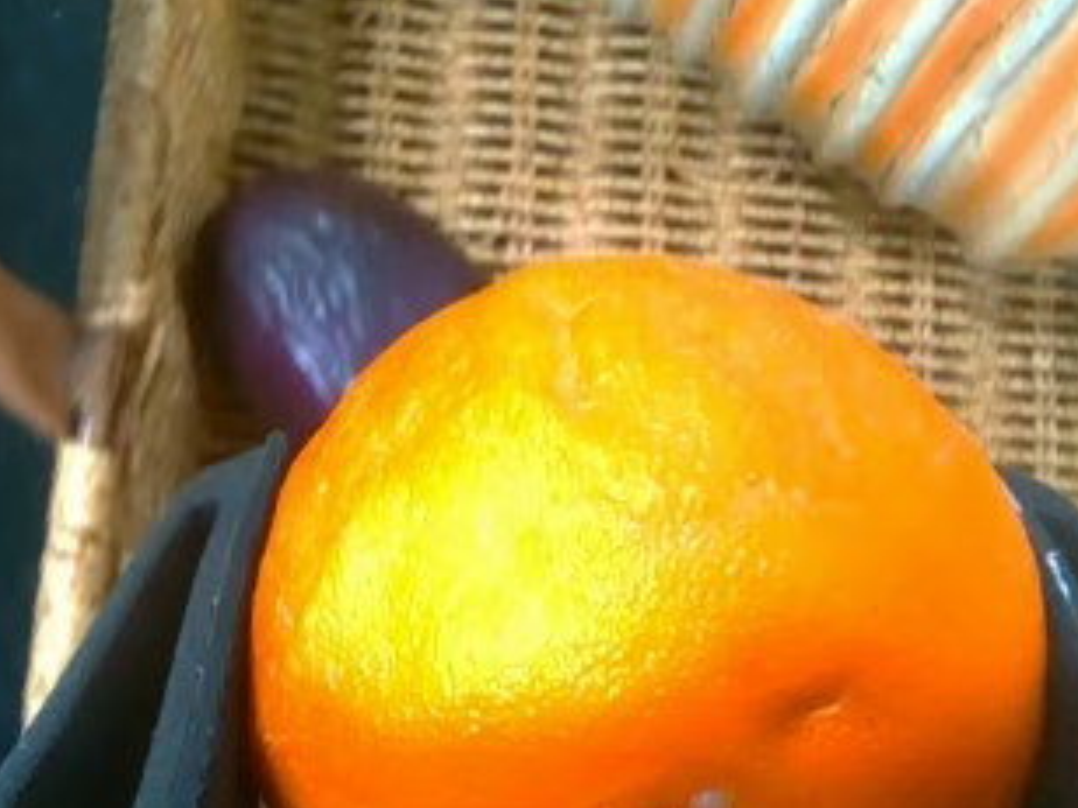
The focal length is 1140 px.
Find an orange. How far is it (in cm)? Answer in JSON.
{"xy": [645, 638], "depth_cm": 8.1}
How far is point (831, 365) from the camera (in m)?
0.09
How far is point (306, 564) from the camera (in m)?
0.09
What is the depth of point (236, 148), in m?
0.22
